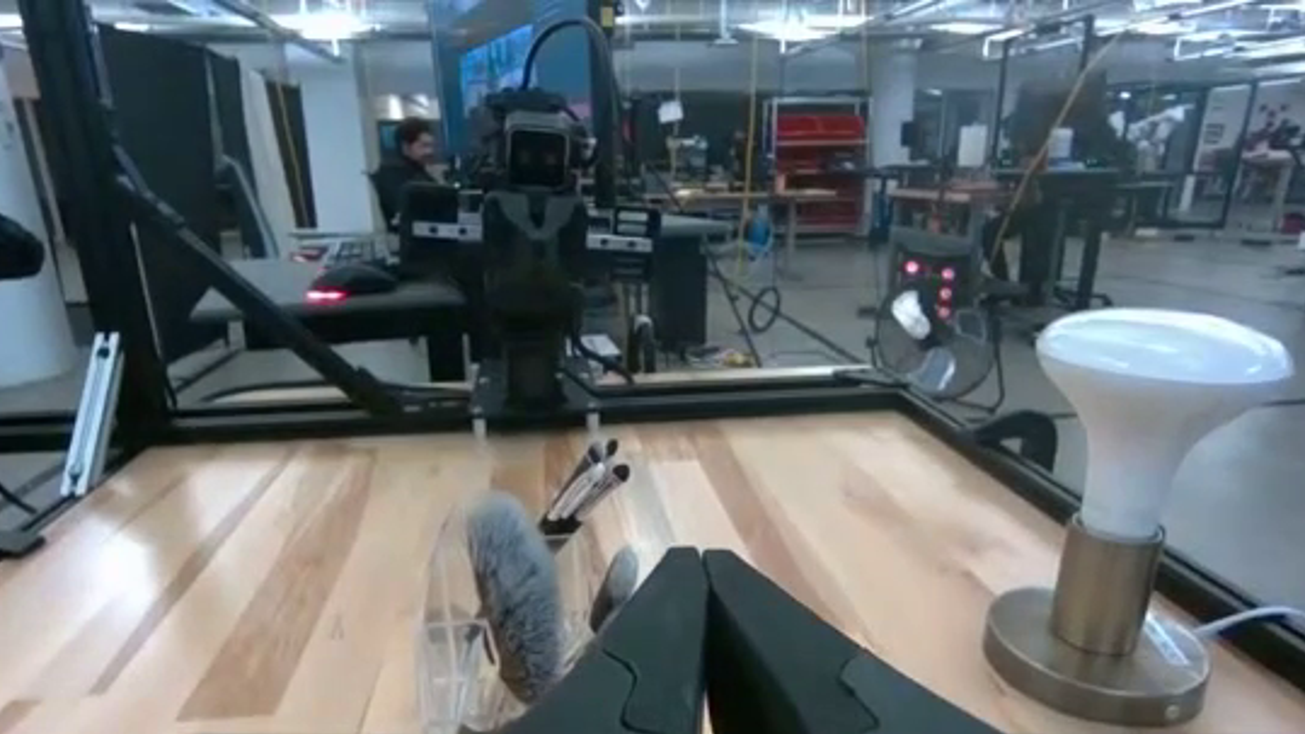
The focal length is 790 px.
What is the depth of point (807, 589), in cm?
47.0
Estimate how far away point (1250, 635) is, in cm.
39.5
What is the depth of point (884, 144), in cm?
460.5
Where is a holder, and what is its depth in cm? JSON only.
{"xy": [1097, 657], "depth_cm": 37.2}
